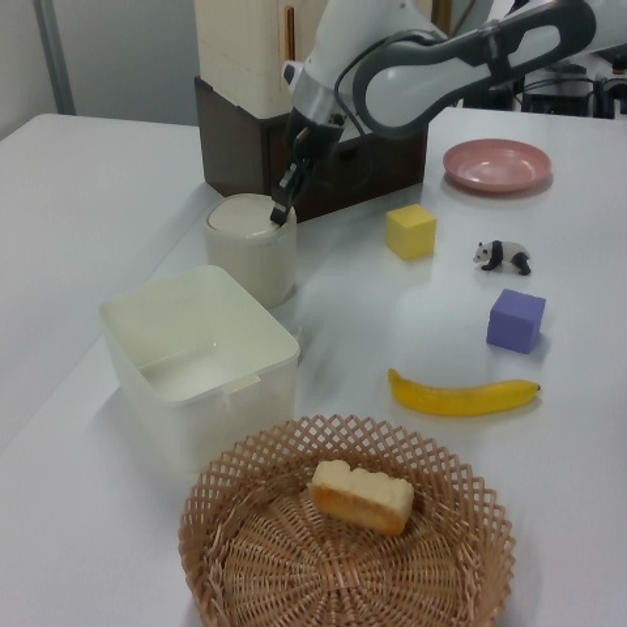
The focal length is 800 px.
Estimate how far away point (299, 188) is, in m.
1.107
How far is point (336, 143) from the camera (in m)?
1.059
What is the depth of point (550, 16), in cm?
81.2
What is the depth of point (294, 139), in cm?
105.1
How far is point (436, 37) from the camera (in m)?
0.943
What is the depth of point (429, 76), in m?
0.862
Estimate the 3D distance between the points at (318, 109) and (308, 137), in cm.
4.5
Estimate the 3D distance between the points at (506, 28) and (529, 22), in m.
0.023
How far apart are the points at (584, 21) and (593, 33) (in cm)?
2.0
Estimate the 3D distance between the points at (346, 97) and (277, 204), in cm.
20.0
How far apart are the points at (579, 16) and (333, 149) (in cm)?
34.9
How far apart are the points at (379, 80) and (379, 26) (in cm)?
10.3
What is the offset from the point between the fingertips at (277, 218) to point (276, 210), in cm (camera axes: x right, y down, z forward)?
-0.3, -0.9, -2.3
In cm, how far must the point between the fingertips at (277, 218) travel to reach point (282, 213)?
2.6
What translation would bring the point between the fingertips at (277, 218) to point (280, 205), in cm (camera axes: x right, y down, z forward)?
0.3, -1.5, -2.8
